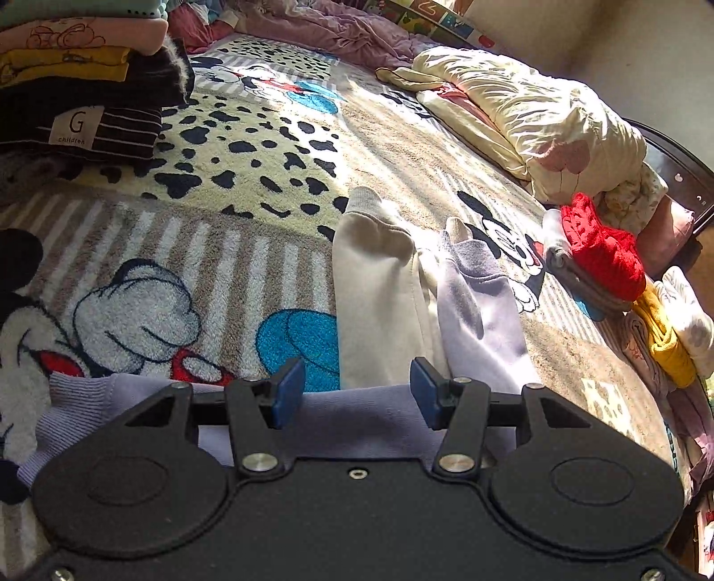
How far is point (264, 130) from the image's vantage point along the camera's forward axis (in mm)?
372

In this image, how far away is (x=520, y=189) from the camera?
717mm

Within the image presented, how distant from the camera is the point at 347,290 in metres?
0.245

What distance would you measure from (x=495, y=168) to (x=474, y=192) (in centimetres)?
28.9

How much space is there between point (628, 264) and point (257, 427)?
2.049 ft

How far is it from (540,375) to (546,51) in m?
1.883

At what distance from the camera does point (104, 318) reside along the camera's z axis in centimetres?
15.4

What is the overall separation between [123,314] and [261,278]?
100 mm

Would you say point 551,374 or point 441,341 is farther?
point 551,374

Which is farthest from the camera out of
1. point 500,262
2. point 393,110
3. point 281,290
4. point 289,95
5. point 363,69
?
point 363,69

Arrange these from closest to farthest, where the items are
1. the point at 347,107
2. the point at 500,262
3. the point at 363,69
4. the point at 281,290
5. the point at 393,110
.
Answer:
the point at 281,290, the point at 500,262, the point at 347,107, the point at 393,110, the point at 363,69

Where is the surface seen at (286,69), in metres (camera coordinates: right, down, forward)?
(-0.159, -0.479, 0.606)

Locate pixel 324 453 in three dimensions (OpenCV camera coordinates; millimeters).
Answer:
(-17, 80, 147)

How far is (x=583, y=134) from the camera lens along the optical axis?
2.205 ft

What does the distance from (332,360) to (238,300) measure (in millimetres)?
73

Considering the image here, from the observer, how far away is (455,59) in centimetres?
85.9

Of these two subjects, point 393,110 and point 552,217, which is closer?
point 552,217

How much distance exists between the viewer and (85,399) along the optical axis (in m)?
0.109

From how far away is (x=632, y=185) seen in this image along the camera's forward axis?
0.785 m

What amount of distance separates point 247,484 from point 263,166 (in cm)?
31.7

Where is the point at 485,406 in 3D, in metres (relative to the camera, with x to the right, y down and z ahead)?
(0.034, 0.032, 0.082)

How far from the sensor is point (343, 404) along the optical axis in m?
0.163

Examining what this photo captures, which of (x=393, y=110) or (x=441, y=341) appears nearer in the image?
(x=441, y=341)
